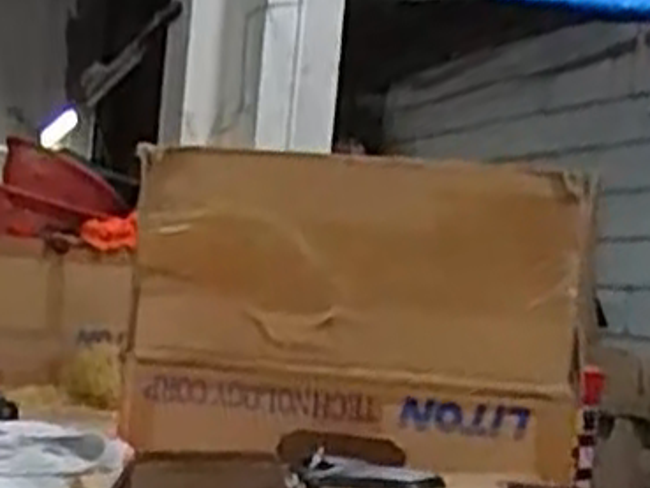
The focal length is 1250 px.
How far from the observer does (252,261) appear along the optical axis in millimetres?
898

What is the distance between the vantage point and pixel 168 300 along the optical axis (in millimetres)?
907

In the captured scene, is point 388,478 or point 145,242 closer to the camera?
point 388,478

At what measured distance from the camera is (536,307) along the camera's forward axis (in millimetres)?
847

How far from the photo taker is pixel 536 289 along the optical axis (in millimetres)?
845

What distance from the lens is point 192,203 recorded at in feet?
2.989

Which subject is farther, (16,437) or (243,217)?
(243,217)

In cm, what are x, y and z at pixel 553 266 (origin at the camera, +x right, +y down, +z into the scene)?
(15.5, 1.5, 84.2)

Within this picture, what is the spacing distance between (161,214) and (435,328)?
217 millimetres

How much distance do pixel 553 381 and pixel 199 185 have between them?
0.286m

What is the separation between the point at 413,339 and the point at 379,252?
0.064m

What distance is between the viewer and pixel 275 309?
35.55 inches

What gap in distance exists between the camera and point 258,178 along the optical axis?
88.3cm

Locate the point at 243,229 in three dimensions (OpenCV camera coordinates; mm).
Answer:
(-57, -10, 896)

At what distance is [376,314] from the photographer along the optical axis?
87.2 centimetres

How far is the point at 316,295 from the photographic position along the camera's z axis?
883 millimetres

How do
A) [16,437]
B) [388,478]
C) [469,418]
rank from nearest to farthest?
[388,478] < [16,437] < [469,418]

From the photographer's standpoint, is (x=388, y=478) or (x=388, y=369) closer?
(x=388, y=478)

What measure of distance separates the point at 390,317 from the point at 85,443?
0.233 meters

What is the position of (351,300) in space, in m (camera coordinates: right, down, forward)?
(0.019, 0.040, 0.876)

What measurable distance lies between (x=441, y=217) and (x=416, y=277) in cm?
4.5

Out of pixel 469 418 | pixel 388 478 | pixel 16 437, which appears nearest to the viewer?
pixel 388 478

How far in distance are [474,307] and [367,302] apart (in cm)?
7.5
